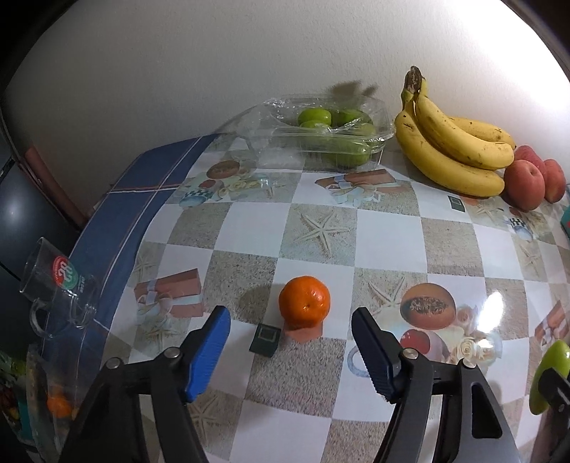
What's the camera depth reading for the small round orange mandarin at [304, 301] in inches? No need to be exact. 6 inches.
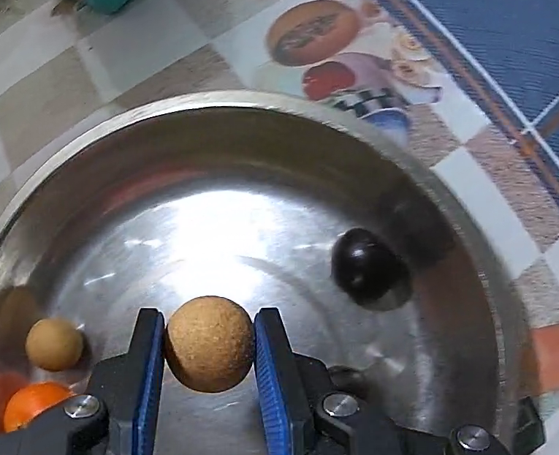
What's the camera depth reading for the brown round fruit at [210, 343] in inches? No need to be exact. 5 inches.
